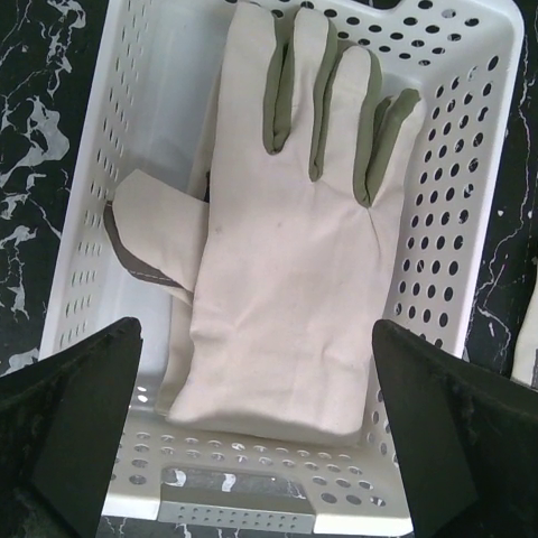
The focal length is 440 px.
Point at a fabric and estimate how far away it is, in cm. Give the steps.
Pixel: (297, 266)
Endpoints: (269, 436), (332, 30)
Size in pixels = √((332 − 269)² + (436 − 30)²) = 411 px
Actual size ≈ 25.4 cm
Depth = focal length × actual size ÷ size in pixels = 440 × 25.4 ÷ 411 = 27.2 cm
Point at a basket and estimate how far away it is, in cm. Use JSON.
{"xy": [452, 49], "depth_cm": 26.8}
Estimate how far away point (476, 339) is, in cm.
33.3
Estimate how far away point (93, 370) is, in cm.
10.8
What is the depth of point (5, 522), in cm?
7.4
